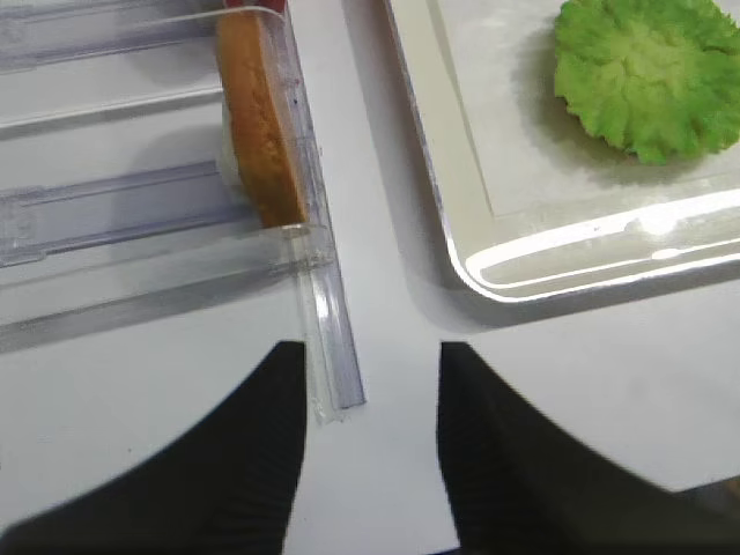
Looking at this photo, is point (186,364) farther from the camera than point (518,57)? Write 1 for yes and 0 for no. 0
farther from camera: point (391,228) than point (243,424)? Write 1 for yes and 0 for no. 1
Determine the distance from point (704,79) to point (427,178). [mm] 158
Given 170 mm, is point (704,79) nearer the camera than that? Write 1 for yes and 0 for no. 0
